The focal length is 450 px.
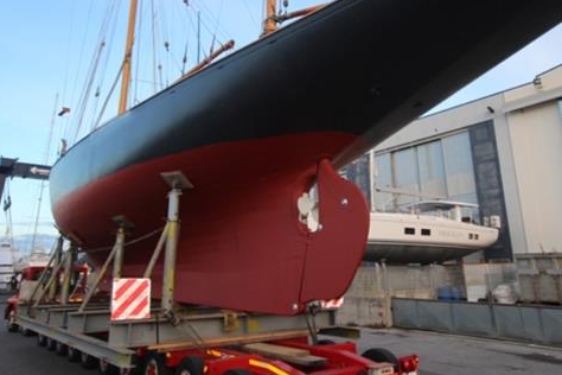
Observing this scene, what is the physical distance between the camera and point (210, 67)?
552 centimetres

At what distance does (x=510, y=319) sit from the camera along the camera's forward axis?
1027 cm

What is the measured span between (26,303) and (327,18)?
8894mm

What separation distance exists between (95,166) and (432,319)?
9050 millimetres

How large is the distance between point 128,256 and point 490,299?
1379cm

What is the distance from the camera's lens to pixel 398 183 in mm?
30967

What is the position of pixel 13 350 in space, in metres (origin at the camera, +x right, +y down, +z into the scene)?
(-5.39, 3.25, 9.51)

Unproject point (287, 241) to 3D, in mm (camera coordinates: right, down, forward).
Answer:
(75, 610, 5373)

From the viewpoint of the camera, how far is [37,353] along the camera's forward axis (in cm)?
917

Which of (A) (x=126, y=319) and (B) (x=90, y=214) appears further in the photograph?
(B) (x=90, y=214)

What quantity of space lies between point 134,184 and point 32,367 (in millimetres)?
3648

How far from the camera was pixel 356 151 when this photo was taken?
6.22 metres

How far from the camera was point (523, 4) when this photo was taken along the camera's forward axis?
4.00 m

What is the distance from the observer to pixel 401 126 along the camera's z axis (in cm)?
605

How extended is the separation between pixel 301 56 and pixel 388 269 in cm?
1352

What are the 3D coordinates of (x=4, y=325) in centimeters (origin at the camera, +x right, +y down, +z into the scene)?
(-852, 419, 1443)

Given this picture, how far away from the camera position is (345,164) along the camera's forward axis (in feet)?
21.2

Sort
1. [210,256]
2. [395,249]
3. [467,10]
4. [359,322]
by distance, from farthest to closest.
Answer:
[395,249] > [359,322] > [210,256] > [467,10]

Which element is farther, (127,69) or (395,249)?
(395,249)

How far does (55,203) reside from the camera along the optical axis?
10539 mm

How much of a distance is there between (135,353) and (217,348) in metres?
0.93

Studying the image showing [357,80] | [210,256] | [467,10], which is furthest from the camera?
[210,256]

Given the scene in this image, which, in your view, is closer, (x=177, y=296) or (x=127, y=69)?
(x=177, y=296)
